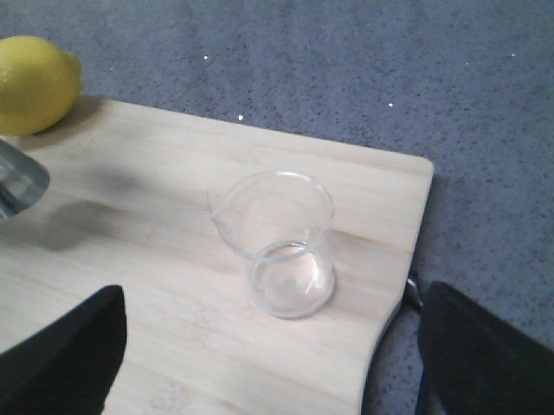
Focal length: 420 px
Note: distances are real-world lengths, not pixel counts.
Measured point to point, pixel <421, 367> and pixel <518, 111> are 26.8 cm apart.
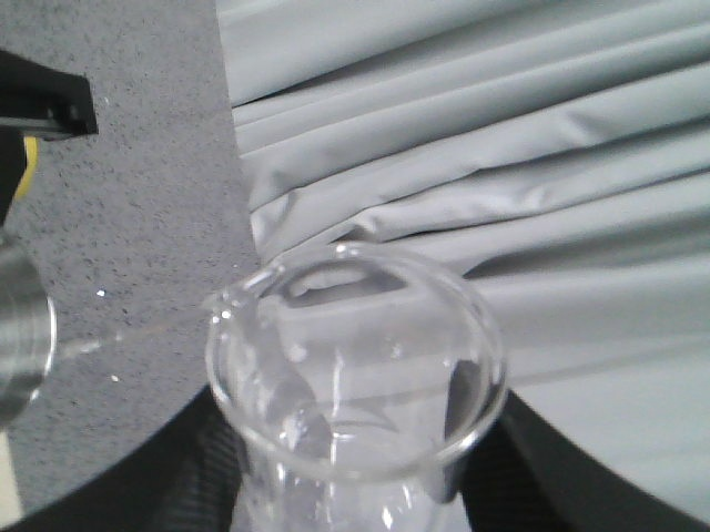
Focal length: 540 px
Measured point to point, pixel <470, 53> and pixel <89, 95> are 43.1 cm apart.
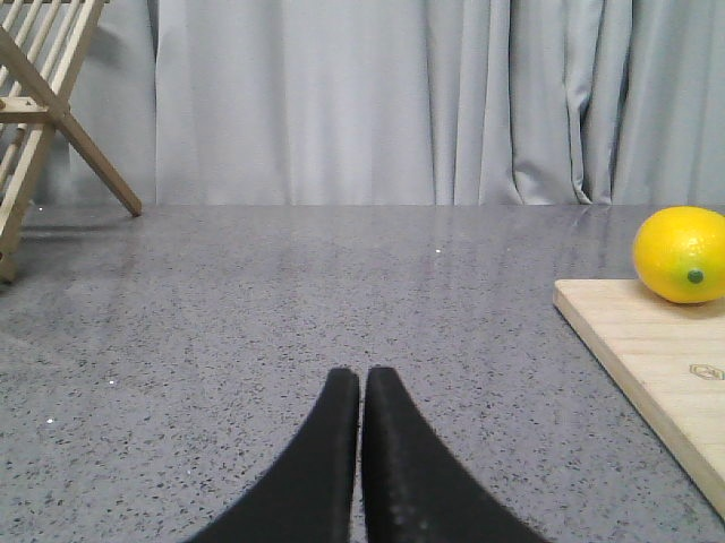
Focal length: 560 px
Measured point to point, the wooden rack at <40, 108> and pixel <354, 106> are 36.1 cm apart.
